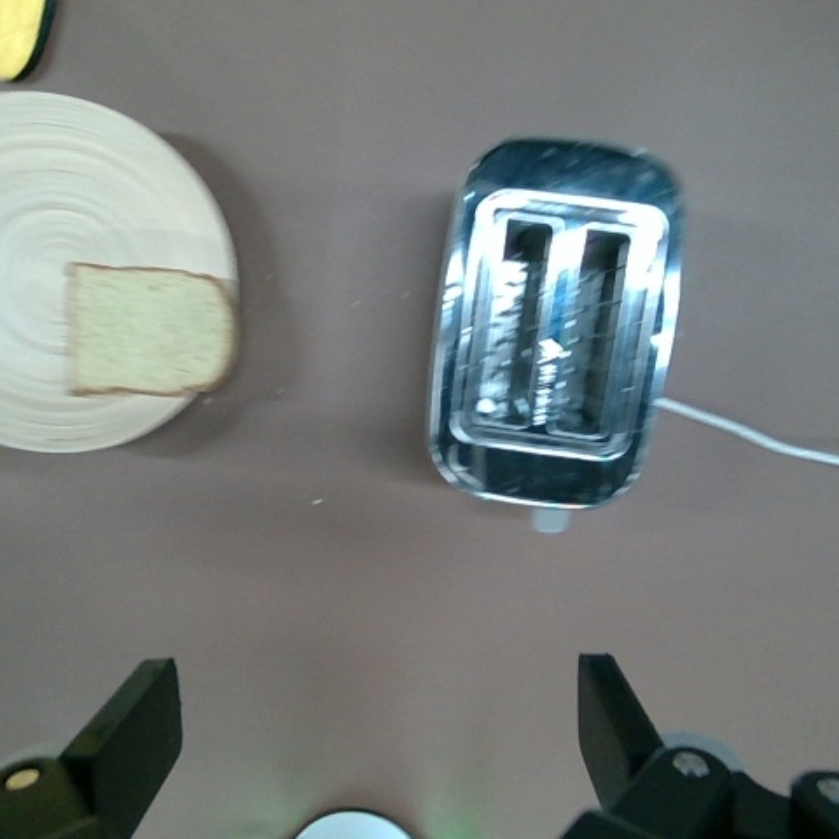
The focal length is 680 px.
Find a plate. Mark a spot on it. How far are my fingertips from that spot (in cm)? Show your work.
Where the fingertips would meet: pixel (379, 668), depth ~ 16.4 cm
Plate: pixel (6, 187), depth ~ 61.5 cm
Ahead = object depth - fingertip depth = 61.5 - 16.4 = 45.1 cm
Right of the fingertips ~ -37.2 cm
Down from the fingertips ~ -27.5 cm
Total distance = sqrt(ahead**2 + right**2 + down**2) = sqrt(45.1**2 + (-37.2)**2 + (-27.5)**2) = 64.6 cm
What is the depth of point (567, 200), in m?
0.438
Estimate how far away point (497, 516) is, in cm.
65.6
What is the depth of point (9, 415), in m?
0.643
